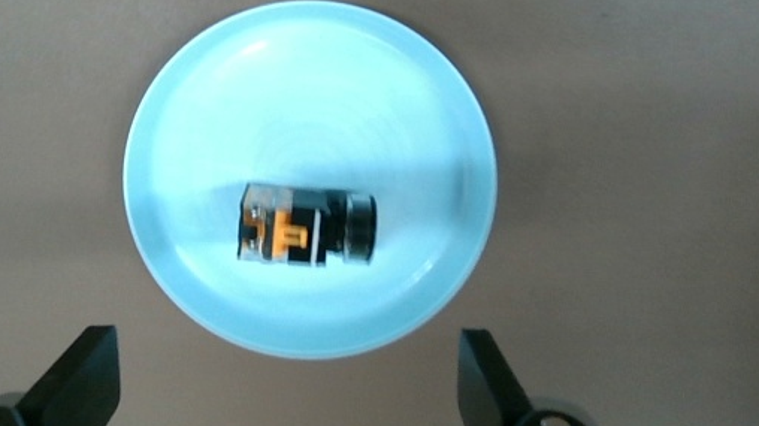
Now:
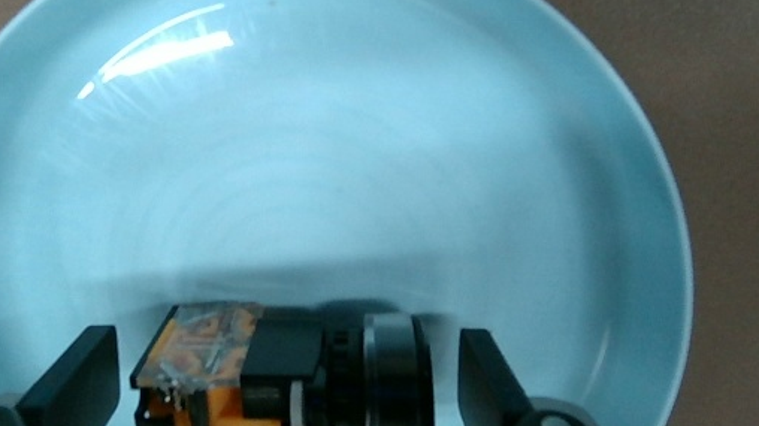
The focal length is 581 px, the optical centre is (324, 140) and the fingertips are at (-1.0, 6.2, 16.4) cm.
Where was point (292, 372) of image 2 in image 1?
[316, 207]
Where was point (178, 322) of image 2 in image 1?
[253, 189]
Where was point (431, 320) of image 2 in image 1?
[377, 203]
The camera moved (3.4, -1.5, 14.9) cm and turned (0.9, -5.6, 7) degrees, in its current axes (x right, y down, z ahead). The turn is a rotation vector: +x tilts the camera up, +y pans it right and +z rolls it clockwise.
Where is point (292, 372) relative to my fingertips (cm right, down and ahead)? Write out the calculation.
Match in image 1: (316, 207)
Lens distortion: small
Without the rotation = (316, 207) rotated by (-0.9, 5.6, -7) degrees = (382, 214)
Shift in y = 214 - 372 = -158 px
Pixels from centre = 214 - 140 = 74 px
Depth = (focal length * move down - pixels from centre * move ahead) / shift = (581 * (-1.5) - 74 * 14.9) / (-158) = (-871.5 - 1102.6) / (-158) = -1974.1 / (-158) = 12.5 cm
Right of the camera = (x - centre x) * depth / focal length = (292 - 324) * 12.5 / 581 = -0.7 cm
Down from the camera = (y - centre y) * depth / focal length = (372 - 140) * 12.5 / 581 = 5.0 cm
Offset = (right, down, depth) - fingertips = (-0.7, 5.0, 12.5) - (-1.0, 6.2, 16.4) = (0.3, -1.2, -3.9) cm
Between the fingers? maybe
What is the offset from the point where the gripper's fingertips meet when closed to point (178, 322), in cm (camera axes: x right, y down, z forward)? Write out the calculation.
Match in image 1: (253, 189)
Lens distortion: small
Without the rotation = (253, 189) rotated by (-0.9, 5.6, -7) degrees = (317, 203)
Shift in x = 317 - 178 = 139 px
Pixels from centre = 317 - 324 = -7 px
Depth = (focal length * move right - pixels from centre * move ahead) / shift = (581 * 3.4 - (-7) * 14.9) / 139 = (1975.4 - (-104.3)) / 139 = 2079.7 / 139 = 15.0 cm
Right of the camera = (x - centre x) * depth / focal length = (178 - 324) * 15.0 / 581 = -3.8 cm
Down from the camera = (y - centre y) * depth / focal length = (322 - 140) * 15.0 / 581 = 4.7 cm
Offset = (right, down, depth) - fingertips = (-3.8, 4.7, 15.0) - (-1.0, 6.2, 16.4) = (-2.8, -1.5, -1.4) cm
Between the fingers? maybe
